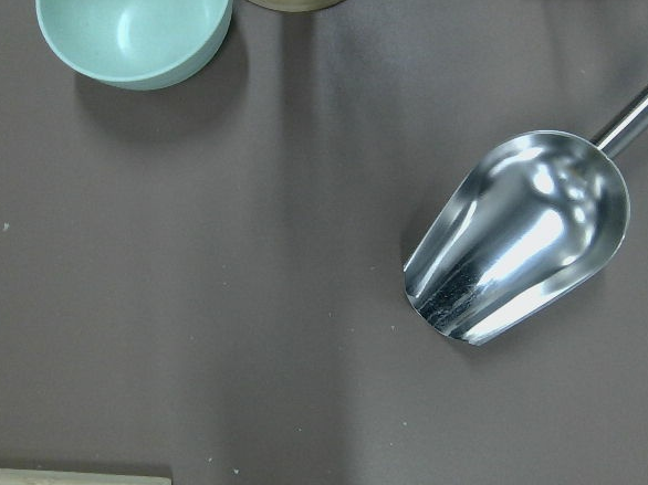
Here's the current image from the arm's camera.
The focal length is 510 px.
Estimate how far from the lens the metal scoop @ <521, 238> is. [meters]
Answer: ~0.326 metres.
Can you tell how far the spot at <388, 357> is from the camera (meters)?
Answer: ~0.348 metres.
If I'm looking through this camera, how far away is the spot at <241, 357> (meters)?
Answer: ~0.357 metres.
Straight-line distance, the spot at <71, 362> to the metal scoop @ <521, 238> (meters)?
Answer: ~0.322 metres.
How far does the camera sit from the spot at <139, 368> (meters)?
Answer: ~0.363 metres.
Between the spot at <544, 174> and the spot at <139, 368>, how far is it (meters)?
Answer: ~0.304 metres.
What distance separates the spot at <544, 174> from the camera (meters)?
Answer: ~0.324 metres.
